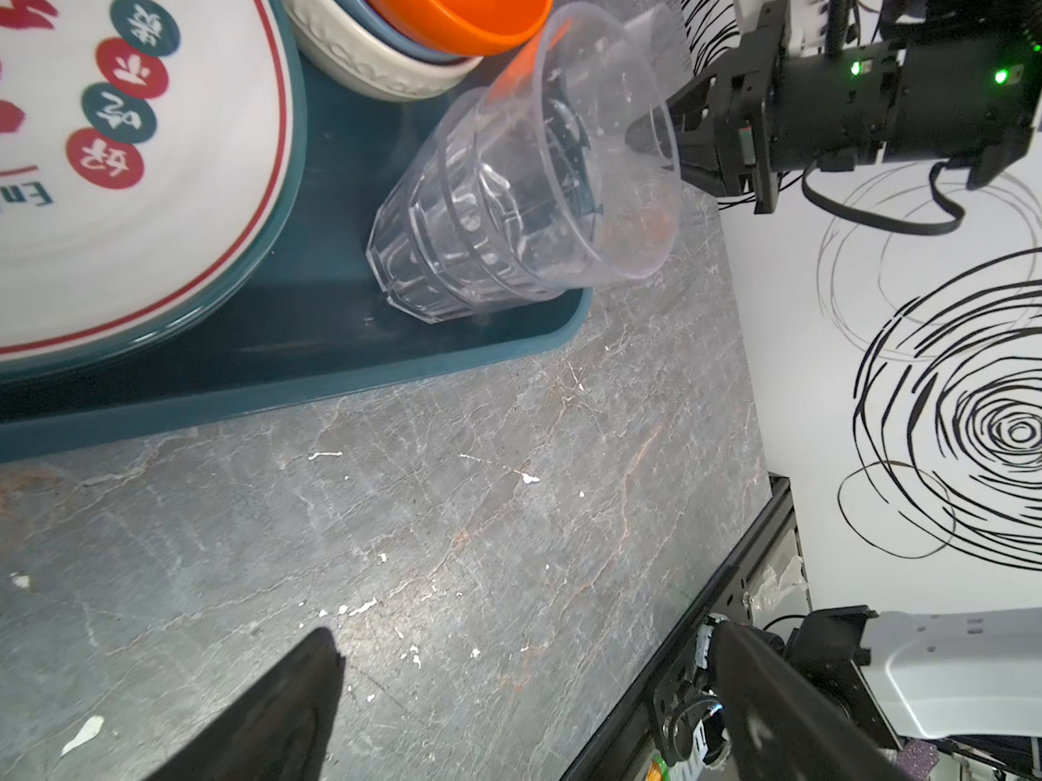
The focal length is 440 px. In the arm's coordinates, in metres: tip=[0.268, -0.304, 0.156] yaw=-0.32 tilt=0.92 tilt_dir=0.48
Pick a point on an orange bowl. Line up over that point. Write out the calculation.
Orange bowl: at (477, 28)
Going straight down, the gripper lands at: (306, 551)
Gap right in the picture ≈ 0.016 m
Gap up in the picture ≈ 0.189 m
Picture right, in the arm's axes = (cos(yaw), sin(yaw)) = (cos(-0.32), sin(-0.32)) = (0.949, -0.315)
Picture up, in the arm's axes = (-sin(yaw), cos(yaw)) = (0.315, 0.949)
Move = gap right × picture right + gap up × picture up = 0.016 × (0.949, -0.315) + 0.189 × (0.315, 0.949) = (0.075, 0.174) m
Goal = tip + move = (0.268, -0.304) + (0.075, 0.174) = (0.343, -0.130) m
Distance to move = √(0.075² + 0.174²) = 0.189 m
Lined up before the move (within 0.02 m)? 0.189 ≥ 0.02, so no
